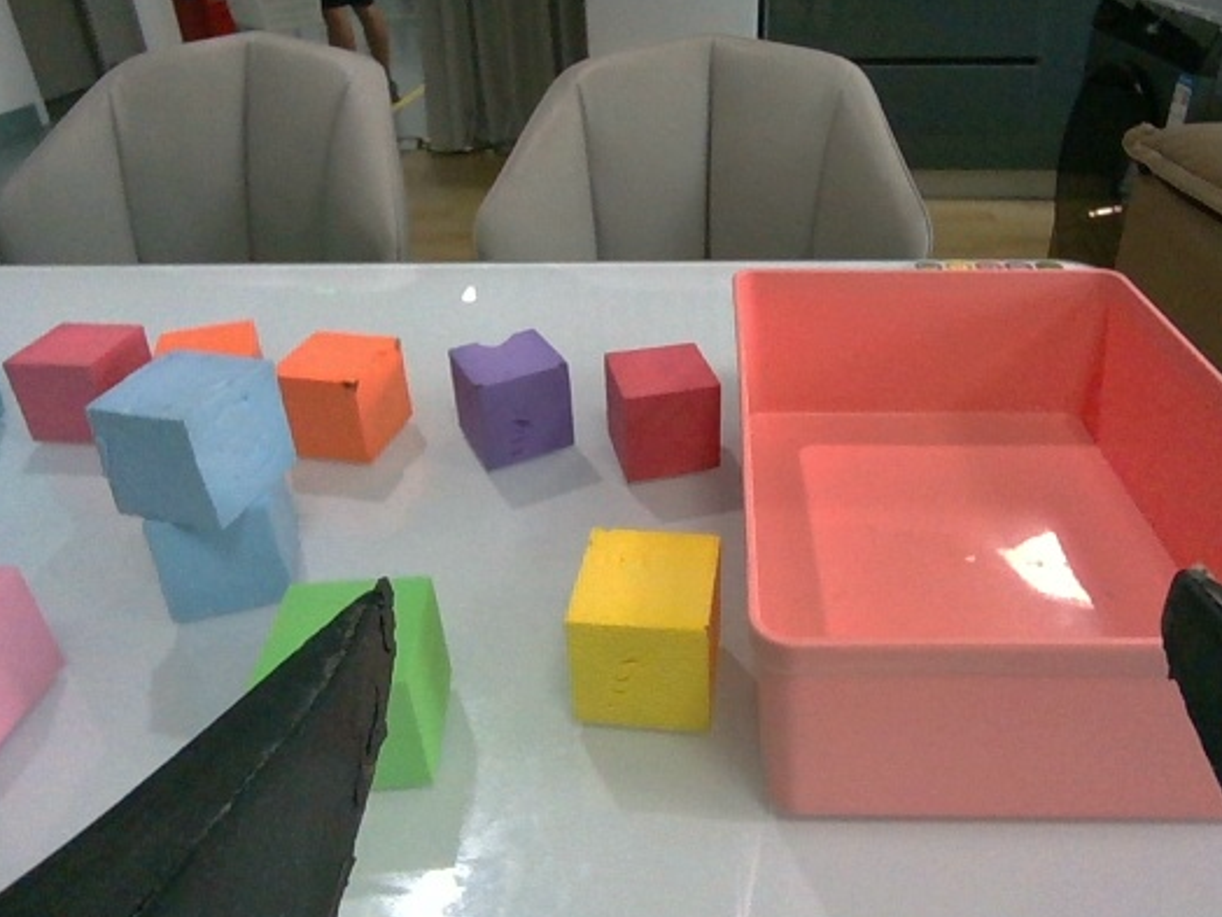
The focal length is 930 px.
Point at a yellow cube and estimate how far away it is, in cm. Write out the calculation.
Position in the image: (647, 598)
Edge pixels: (636, 727), (647, 532)
Size in pixels = sqrt((647 - 636)^2 + (727 - 532)^2) = 195 px
Physical size ≈ 8.4 cm
Depth = focal length * physical size / size in pixels = 930 * 8.4 / 195 = 40.1 cm
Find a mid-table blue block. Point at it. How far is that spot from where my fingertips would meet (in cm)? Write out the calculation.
Where the fingertips would meet: pixel (738, 602), depth ≈ 10.0 cm
Mid-table blue block: pixel (190, 435), depth ≈ 40.4 cm
Forward = object depth - fingertip depth = 40.4 - 10.0 = 30.4 cm
Right of the fingertips ≈ -21.6 cm
Down from the fingertips ≈ -0.5 cm
Total distance = sqrt(forward^2 + right^2 + down^2) = sqrt(30.4^2 + (-21.6)^2 + (-0.5)^2) = 37.3 cm
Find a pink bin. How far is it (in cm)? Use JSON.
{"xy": [987, 458], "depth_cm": 58.2}
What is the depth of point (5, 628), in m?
0.405
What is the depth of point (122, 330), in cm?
62.7
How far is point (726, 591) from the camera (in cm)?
48.3
